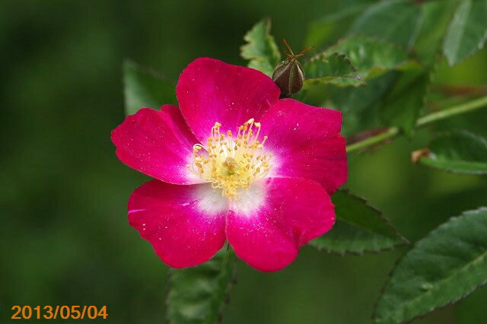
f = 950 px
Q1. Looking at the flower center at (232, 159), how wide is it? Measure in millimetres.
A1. From the image, the width of the flower center at (232, 159) is estimated at 15mm.

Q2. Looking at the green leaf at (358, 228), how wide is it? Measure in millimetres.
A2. From the image, the width of the green leaf at (358, 228) is estimated at 15mm.

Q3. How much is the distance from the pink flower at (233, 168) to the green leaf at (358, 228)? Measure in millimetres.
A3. The distance from the pink flower at (233, 168) to the green leaf at (358, 228) is 28mm.

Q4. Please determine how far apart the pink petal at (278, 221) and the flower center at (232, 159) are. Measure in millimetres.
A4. Measured in 3D, the distance from the pink petal at (278, 221) to the flower center at (232, 159) is 20mm.

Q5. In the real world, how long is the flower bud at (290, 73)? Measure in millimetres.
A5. The longest measurement of the flower bud at (290, 73) is around 10mm.

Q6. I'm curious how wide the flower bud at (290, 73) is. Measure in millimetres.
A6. The real-world width of the flower bud at (290, 73) is close to 6mm.

